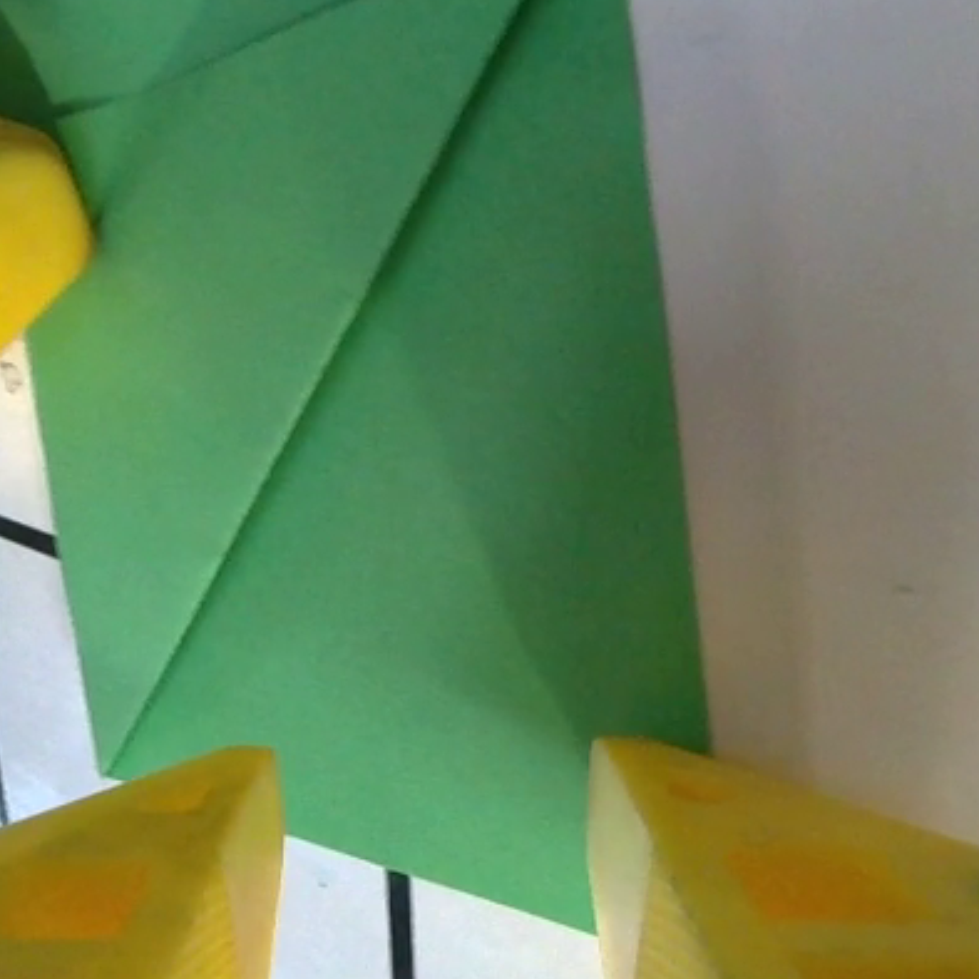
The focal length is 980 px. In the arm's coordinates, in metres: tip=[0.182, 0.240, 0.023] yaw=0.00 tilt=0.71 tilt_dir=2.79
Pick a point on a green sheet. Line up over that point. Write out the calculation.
Green sheet: at (351, 371)
Where the gripper would land: (508, 736)
Offset right in the image ≈ -0.019 m
Offset up in the image ≈ 0.037 m
Image right, in the arm's axes = (cos(yaw), sin(yaw)) = (cos(0.00), sin(0.00)) = (1.000, 0.000)
Image up, in the arm's axes = (-sin(yaw), cos(yaw)) = (0.000, 1.000)
Move = offset right · image right + offset up · image up = -0.019 · (1.000, 0.000) + 0.037 · (0.000, 1.000) = (-0.019, 0.037) m
Goal = tip + move = (0.182, 0.240) + (-0.019, 0.037) = (0.163, 0.277) m
Length of the move = √((-0.019)² + 0.037²) = 0.042 m
Already lined up (within 0.02 m)? 0.042 ≥ 0.02, so no
